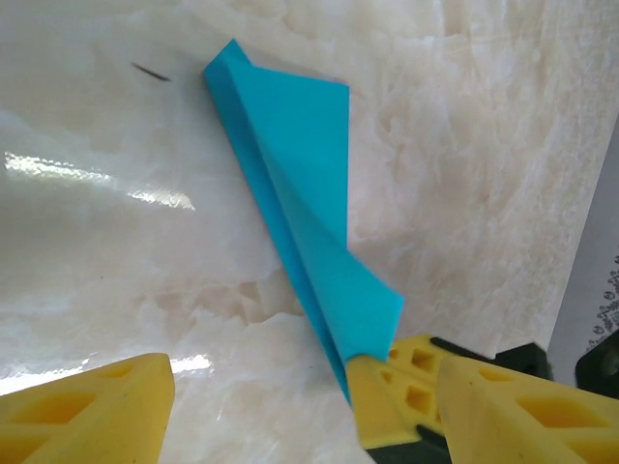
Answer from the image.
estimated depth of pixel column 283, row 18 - 150 millimeters
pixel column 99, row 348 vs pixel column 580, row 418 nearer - pixel column 580, row 418
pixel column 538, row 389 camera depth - 73 millimeters
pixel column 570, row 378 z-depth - 633 millimeters
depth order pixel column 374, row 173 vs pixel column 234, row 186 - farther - pixel column 374, row 173
